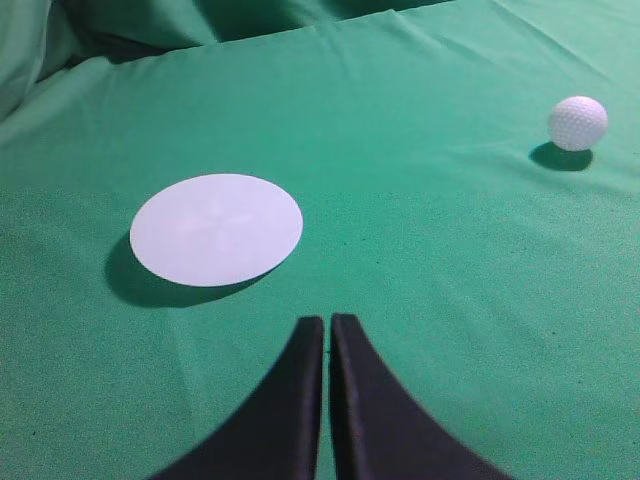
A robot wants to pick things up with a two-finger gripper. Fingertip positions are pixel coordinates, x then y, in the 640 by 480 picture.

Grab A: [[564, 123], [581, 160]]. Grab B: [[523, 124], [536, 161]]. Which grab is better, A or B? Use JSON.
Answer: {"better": "A", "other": "slips"}

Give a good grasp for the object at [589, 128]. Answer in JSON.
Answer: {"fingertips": [[531, 141], [610, 131]]}

